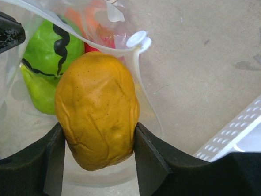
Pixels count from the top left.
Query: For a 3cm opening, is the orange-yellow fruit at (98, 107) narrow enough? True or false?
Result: false
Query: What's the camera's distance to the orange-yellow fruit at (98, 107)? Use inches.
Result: 5in
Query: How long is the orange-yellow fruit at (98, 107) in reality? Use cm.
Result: 8cm
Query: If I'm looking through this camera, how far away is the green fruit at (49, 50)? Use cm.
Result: 20cm
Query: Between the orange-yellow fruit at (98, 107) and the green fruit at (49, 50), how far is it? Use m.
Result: 0.11m
